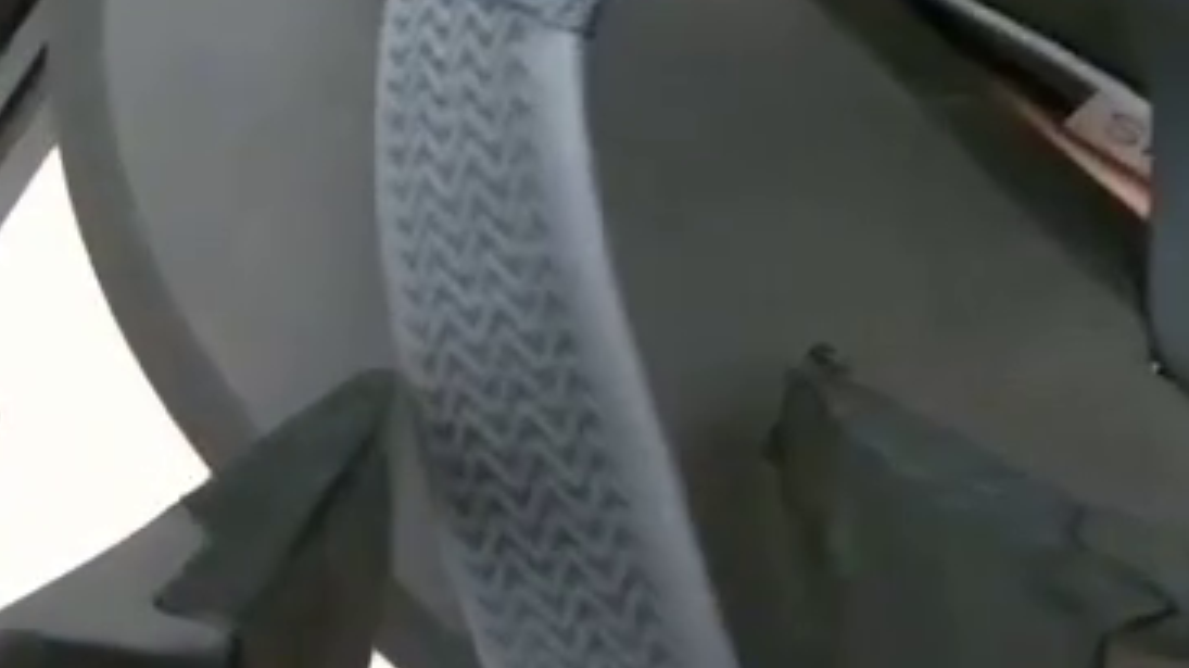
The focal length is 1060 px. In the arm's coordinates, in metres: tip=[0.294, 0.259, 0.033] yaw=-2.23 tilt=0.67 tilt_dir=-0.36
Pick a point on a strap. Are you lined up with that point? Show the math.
Strap: at (480, 291)
Spot straight below the gripper: (584, 411)
Offset right in the image ~ -0.007 m
Offset up in the image ~ 0.009 m
Image right, in the arm's axes = (cos(yaw), sin(yaw)) = (cos(-2.23), sin(-2.23)) = (-0.612, -0.790)
Image up, in the arm's axes = (-sin(yaw), cos(yaw)) = (0.790, -0.612)
Move = offset right * image right + offset up * image up = -0.007 * (-0.612, -0.790) + 0.009 * (0.790, -0.612) = (0.011, 0.000) m
New position = tip + move = (0.294, 0.259) + (0.011, 0.000) = (0.305, 0.259) m
Distance to move = sqrt(0.011**2 + 0.000**2) = 0.011 m
Lined up (within 0.02 m)? 0.011 < 0.02, so yes
